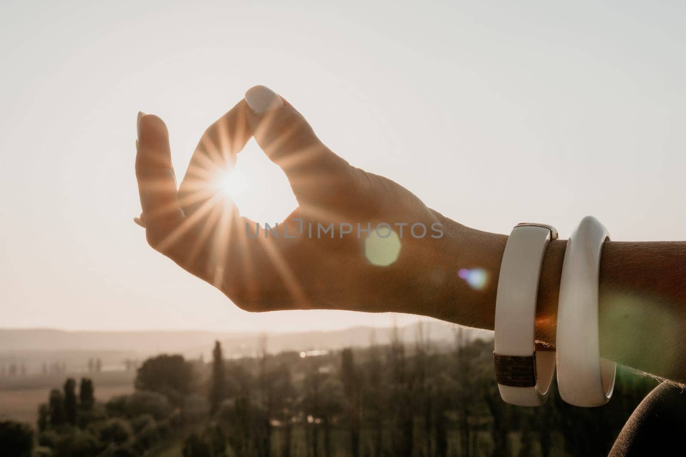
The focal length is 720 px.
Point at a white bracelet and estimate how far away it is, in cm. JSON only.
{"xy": [582, 320], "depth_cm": 31.4}
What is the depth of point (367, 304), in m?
0.396
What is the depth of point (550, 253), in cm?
35.0
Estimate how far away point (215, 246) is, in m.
0.406
